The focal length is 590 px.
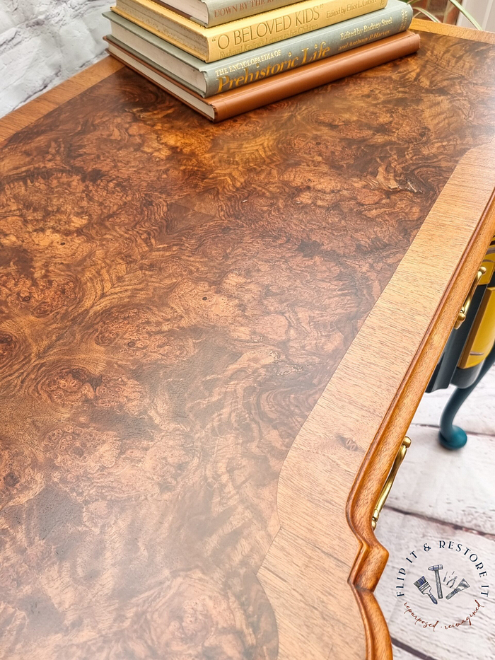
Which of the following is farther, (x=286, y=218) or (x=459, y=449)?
(x=459, y=449)

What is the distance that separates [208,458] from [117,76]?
0.71 m

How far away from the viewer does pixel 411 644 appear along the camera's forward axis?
1084 mm

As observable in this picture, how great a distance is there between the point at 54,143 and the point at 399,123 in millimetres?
472

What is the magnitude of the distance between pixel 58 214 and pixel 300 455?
0.42 m

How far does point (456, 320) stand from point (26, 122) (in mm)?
639

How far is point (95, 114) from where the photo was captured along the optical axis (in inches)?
33.3

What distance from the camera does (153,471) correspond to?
46 cm

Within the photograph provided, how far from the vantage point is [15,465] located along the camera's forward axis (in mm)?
463

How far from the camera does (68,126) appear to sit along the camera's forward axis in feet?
2.72

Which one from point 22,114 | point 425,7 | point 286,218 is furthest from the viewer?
point 425,7

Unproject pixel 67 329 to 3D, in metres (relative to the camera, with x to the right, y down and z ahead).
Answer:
(-0.17, 0.00, 0.57)

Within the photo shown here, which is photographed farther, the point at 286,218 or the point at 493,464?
the point at 493,464

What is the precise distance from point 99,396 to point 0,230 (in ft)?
0.92

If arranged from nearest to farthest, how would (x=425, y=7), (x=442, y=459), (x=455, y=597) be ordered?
(x=455, y=597) < (x=442, y=459) < (x=425, y=7)

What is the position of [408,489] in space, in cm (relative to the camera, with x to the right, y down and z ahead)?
(35, 35, 129)

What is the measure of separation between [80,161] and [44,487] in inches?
18.7

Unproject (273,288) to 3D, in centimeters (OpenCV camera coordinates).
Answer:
(3, -4, 60)

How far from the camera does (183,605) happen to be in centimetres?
39

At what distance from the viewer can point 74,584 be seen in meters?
0.40

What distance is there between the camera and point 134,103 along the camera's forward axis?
0.87 metres

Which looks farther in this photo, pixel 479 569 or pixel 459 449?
pixel 459 449

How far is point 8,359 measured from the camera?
1.78ft
